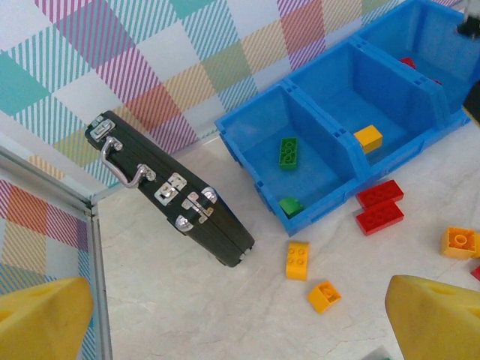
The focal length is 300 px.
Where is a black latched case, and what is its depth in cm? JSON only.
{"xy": [192, 206], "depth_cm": 35.1}
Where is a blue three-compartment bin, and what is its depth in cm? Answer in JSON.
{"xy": [357, 86], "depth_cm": 60.4}
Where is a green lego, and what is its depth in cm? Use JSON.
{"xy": [289, 142], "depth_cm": 58.4}
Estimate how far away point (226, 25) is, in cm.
53.9
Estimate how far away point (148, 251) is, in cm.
59.3
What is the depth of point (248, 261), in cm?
51.9
